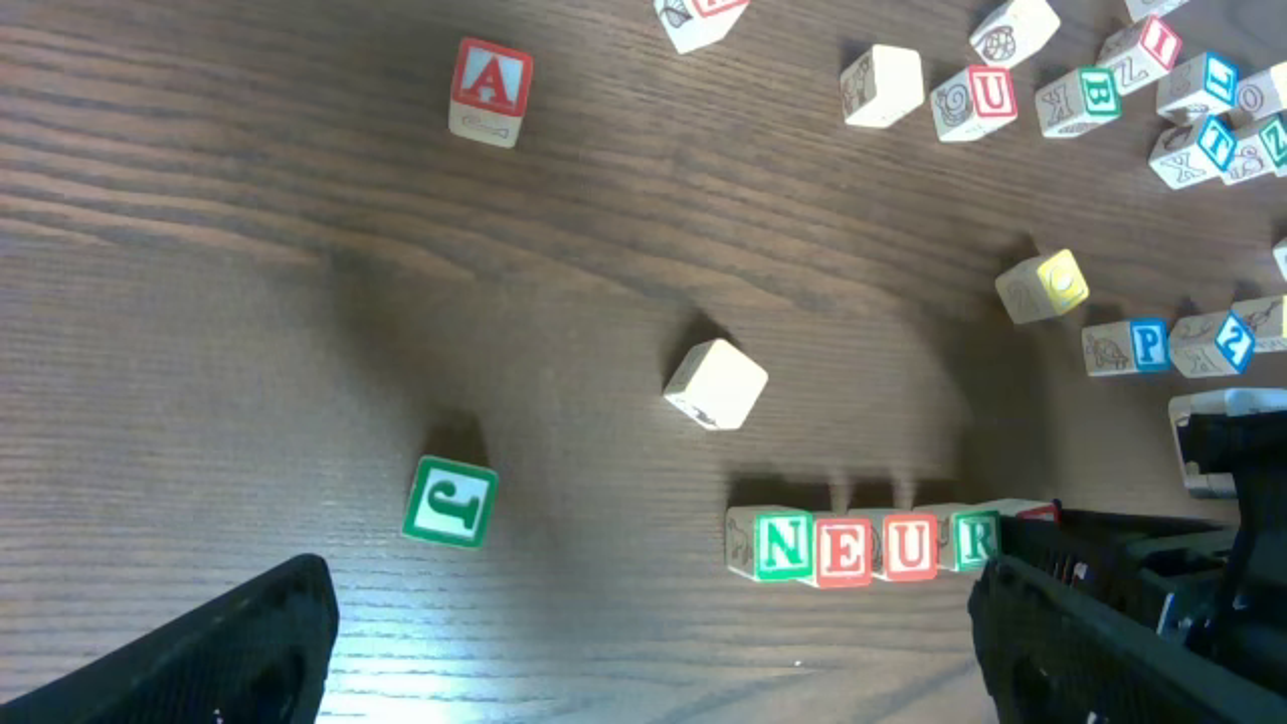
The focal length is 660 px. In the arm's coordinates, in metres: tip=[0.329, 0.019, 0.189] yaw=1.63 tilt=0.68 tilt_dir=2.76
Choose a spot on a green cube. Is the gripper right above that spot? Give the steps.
Green cube: at (453, 491)
Spot straight below the gripper: (494, 504)
Gap right in the image ≈ -0.019 m
Gap up in the image ≈ 0.007 m
Image right, in the arm's axes = (cos(yaw), sin(yaw)) = (cos(1.63), sin(1.63)) = (-0.059, 0.998)
Image up, in the arm's axes = (-sin(yaw), cos(yaw)) = (-0.998, -0.059)
Move = gap right × image right + gap up × image up = -0.019 × (-0.059, 0.998) + 0.007 × (-0.998, -0.059) = (-0.006, -0.019) m
New position = tip + move = (0.329, 0.019) + (-0.006, -0.019) = (0.323, 0.000) m
Length of the move = √((-0.006)² + (-0.019)²) = 0.01992 m
Lined up (within 0.02 m)? 0.01992 < 0.02, so yes
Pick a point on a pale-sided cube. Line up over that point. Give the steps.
Pale-sided cube: at (881, 81)
Spot straight below the gripper: (494, 504)
Gap right in the image ≈ 0.182 m
Gap up in the image ≈ 0.213 m
Image right, in the arm's axes = (cos(yaw), sin(yaw)) = (cos(1.63), sin(1.63)) = (-0.059, 0.998)
Image up, in the arm's axes = (-sin(yaw), cos(yaw)) = (-0.998, -0.059)
Move = gap right × image right + gap up × image up = 0.182 × (-0.059, 0.998) + 0.213 × (-0.998, -0.059) = (-0.223, 0.169) m
New position = tip + move = (0.329, 0.019) + (-0.223, 0.169) = (0.106, 0.188) m
Length of the move = √((-0.223)² + 0.169²) = 0.280 m
Lined up before the move (within 0.02 m)? 0.280 ≥ 0.02, so no
